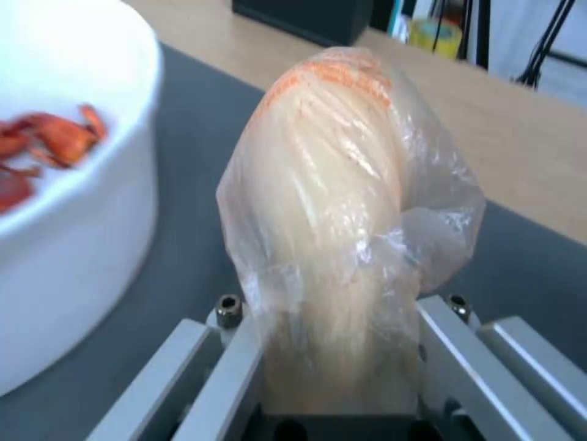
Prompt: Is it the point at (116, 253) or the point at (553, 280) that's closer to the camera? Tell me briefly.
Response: The point at (116, 253) is closer.

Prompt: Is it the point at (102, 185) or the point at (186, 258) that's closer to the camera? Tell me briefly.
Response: The point at (102, 185) is closer.

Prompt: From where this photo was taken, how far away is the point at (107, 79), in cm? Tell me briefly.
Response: 23.7 centimeters from the camera.

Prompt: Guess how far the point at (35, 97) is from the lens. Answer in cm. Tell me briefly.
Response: 24.7 centimeters from the camera.

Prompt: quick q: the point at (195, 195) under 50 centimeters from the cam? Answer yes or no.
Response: Yes

